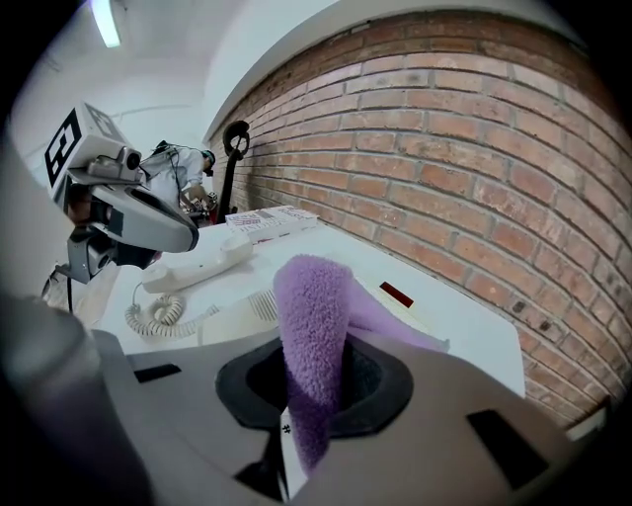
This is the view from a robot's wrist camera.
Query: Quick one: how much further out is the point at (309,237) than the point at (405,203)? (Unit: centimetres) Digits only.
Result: 10
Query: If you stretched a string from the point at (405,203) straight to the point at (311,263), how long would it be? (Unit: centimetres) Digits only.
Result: 34
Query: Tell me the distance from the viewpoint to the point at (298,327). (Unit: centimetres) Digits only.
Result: 7
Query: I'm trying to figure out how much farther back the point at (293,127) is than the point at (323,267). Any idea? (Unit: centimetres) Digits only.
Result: 43
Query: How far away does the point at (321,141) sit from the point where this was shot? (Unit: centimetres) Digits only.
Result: 43
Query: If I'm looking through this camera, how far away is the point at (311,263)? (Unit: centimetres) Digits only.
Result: 8
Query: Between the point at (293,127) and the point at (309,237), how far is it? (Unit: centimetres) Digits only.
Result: 48
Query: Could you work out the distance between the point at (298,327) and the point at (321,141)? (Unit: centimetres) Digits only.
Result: 55
